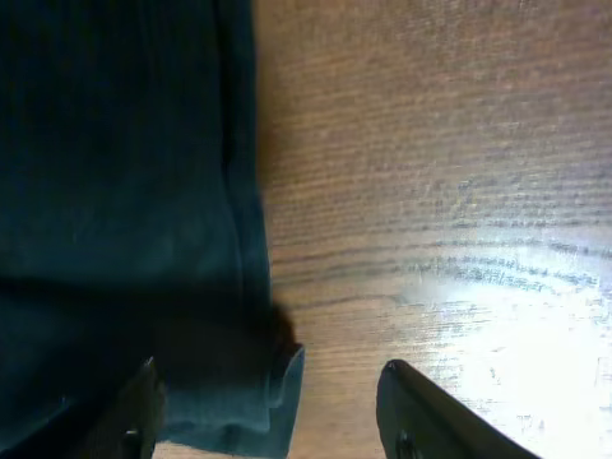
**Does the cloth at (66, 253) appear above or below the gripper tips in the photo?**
Above

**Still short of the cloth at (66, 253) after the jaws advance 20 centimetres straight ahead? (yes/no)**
No

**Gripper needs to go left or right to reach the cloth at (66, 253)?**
left

